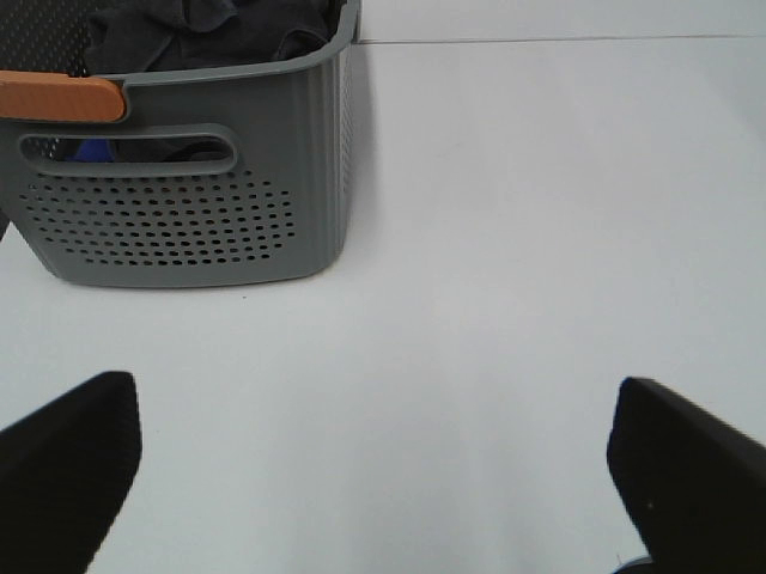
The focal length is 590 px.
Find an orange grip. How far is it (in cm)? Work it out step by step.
Location: (60, 97)
Opposite edges: (62, 121), (64, 73)
Apparent size = sqrt((64 - 62)^2 + (121 - 73)^2) = 48 px
Actual size ≈ 2.4 cm
Distance from the camera = focal length * actual size / apparent size = 590 * 2.4 / 48 = 29.5 cm
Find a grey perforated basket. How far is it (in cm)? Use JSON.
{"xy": [193, 203], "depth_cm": 38.0}
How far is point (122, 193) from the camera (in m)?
0.371
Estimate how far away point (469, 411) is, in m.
0.387
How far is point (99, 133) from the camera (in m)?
0.331
